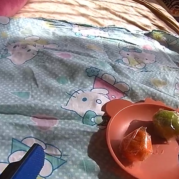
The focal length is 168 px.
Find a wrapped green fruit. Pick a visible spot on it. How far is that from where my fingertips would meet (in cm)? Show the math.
Where the fingertips would meet: pixel (110, 144), depth ≈ 13.1 cm
Wrapped green fruit: pixel (168, 124), depth ≈ 22.4 cm
Ahead = object depth − fingertip depth = 22.4 − 13.1 = 9.3 cm
Right of the fingertips ≈ 8.1 cm
Down from the fingertips ≈ -0.2 cm
Distance = √(ahead² + right² + down²) = √(9.3² + 8.1² + (-0.2)²) = 12.3 cm
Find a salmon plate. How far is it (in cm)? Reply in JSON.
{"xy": [165, 163], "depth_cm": 21.4}
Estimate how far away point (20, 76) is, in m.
0.237
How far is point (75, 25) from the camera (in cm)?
40.7
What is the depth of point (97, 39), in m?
0.382
